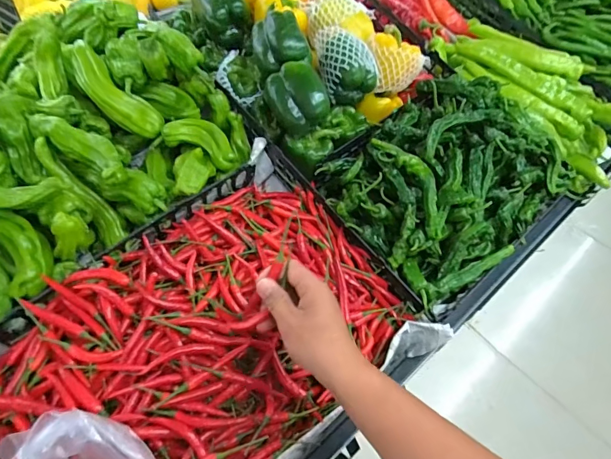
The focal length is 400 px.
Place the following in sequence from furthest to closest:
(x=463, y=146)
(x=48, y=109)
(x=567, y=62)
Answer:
(x=567, y=62) → (x=463, y=146) → (x=48, y=109)

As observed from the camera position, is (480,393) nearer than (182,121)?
No

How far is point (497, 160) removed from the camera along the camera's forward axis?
0.701m

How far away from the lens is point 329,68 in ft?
2.201

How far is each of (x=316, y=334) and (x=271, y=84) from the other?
41.0 cm

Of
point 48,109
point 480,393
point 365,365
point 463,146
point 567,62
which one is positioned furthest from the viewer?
point 480,393

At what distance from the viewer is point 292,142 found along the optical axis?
2.102 feet

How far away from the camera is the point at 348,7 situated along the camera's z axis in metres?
0.722

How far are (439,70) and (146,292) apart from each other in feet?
2.352

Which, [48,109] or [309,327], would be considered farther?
[48,109]

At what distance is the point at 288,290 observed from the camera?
0.417 metres

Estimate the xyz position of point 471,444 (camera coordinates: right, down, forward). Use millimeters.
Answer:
(134, 173, 319)

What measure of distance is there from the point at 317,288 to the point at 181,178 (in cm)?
27.0

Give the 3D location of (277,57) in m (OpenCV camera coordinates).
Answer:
(-0.045, -0.274, 0.630)

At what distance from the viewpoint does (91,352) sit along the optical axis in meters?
0.433

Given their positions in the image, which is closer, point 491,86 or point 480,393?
point 491,86

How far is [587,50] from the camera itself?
0.881 m

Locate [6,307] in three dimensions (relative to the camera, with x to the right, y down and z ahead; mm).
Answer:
(-351, 92, 464)

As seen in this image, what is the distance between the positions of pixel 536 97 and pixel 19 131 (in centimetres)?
89.1

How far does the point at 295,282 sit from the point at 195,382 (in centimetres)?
15.7

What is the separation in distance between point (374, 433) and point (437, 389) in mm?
1202

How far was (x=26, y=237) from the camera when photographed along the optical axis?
47.1 centimetres

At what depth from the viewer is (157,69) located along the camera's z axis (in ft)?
1.929
